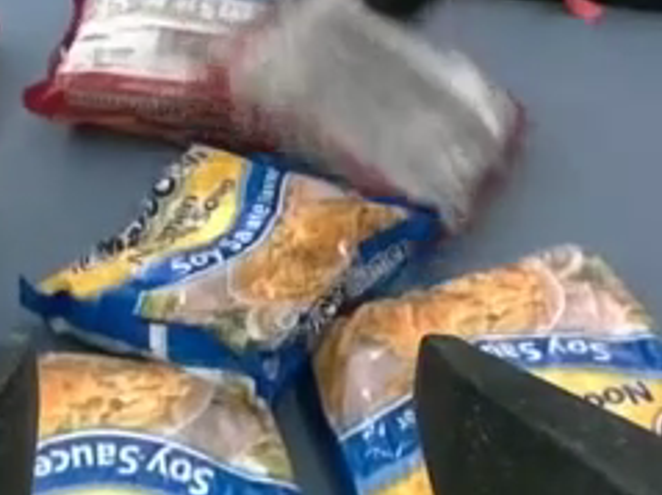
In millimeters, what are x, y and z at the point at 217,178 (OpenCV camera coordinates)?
(-50, -30, 382)

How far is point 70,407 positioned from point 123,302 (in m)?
0.046

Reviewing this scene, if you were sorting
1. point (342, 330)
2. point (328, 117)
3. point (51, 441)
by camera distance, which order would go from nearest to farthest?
point (51, 441) → point (342, 330) → point (328, 117)

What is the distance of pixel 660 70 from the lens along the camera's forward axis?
1.769 feet

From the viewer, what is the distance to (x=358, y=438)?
1.009ft

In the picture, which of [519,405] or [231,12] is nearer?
[519,405]

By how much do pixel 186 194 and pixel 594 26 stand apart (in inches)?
12.04

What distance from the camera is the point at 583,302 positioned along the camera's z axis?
0.350 metres

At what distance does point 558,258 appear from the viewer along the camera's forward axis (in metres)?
0.369

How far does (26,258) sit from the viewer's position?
36.6 centimetres

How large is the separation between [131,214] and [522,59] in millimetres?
251

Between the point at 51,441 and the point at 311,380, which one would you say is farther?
the point at 311,380

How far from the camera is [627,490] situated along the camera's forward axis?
0.073m

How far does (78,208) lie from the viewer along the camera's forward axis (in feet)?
1.288

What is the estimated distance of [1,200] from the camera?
38.8cm

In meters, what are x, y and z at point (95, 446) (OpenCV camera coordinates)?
(-0.074, 0.062, 0.274)

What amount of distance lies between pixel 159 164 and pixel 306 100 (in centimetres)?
7.9

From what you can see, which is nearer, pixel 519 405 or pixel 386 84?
pixel 519 405

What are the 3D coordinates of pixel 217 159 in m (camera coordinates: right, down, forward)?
(-0.051, -0.039, 0.394)

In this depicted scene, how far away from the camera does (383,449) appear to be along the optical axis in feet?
1.002

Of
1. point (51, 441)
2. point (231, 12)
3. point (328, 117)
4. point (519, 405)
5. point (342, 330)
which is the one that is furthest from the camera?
point (231, 12)

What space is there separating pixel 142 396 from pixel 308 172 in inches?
6.12

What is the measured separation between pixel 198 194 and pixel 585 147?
210 mm
